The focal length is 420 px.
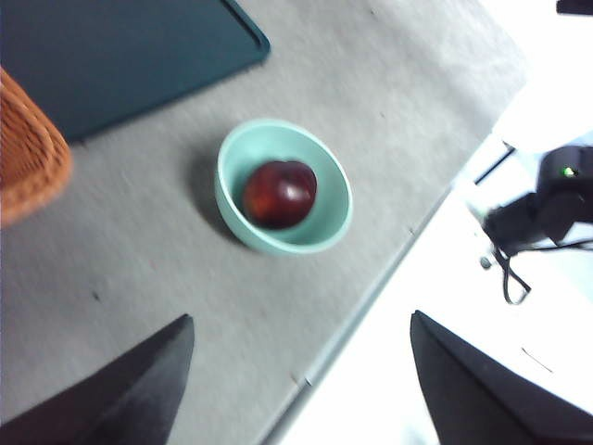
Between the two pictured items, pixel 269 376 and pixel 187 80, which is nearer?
pixel 269 376

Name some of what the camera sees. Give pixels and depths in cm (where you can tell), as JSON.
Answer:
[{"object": "dark maroon plum", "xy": [279, 194], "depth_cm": 33.6}, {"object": "wicker basket", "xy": [28, 158], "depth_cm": 25.5}, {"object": "dark green tray", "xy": [112, 56], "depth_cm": 36.9}, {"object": "teal bowl", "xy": [236, 205]}]

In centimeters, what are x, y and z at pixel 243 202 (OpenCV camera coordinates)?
(-5.2, -1.8, 36.3)

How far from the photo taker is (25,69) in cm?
32.5

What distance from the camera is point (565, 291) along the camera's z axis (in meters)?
0.568

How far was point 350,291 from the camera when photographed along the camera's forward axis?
39.6cm

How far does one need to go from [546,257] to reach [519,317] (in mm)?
129

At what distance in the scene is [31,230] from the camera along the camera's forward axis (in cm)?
28.5

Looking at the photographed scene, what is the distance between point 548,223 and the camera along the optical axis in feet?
1.468

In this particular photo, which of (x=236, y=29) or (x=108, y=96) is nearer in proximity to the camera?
(x=108, y=96)

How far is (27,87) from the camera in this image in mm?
320

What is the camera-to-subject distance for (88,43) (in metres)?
0.362

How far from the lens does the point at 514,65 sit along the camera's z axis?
0.806 metres

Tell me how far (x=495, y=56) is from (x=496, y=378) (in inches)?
32.90

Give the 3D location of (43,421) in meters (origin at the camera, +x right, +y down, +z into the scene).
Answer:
(-0.045, 0.034, 0.072)

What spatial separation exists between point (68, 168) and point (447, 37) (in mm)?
665

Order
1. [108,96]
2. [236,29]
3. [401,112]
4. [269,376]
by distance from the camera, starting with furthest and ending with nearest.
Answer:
[401,112] > [236,29] > [108,96] > [269,376]

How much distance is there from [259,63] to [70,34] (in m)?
0.182
